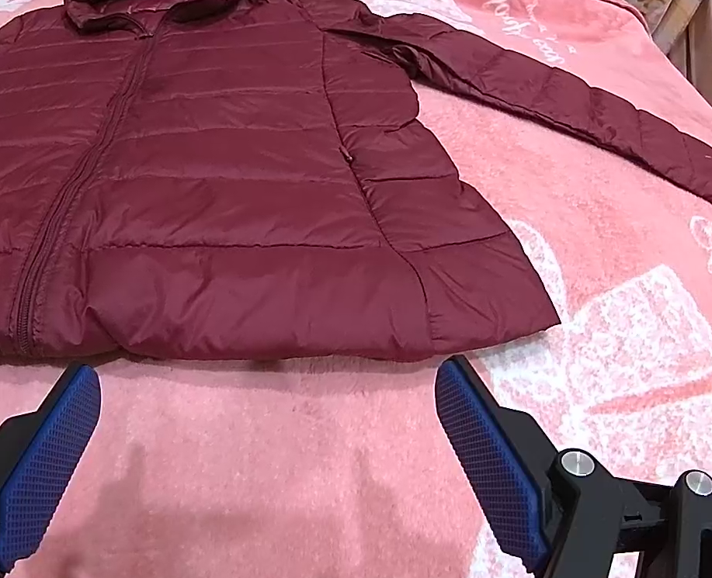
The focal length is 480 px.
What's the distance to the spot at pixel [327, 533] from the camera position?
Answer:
0.175 m
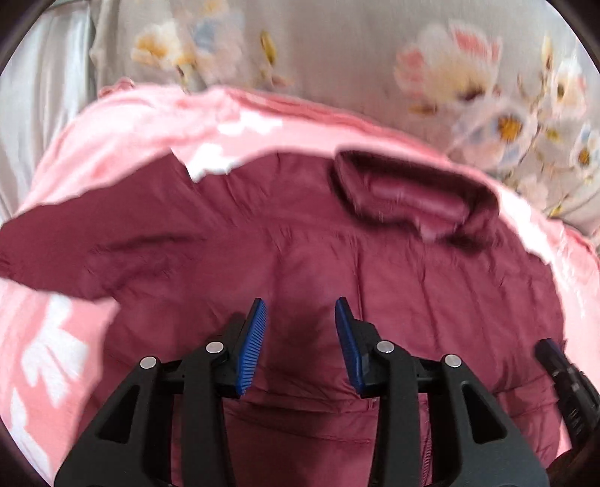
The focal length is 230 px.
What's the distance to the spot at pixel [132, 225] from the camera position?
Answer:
0.176 m
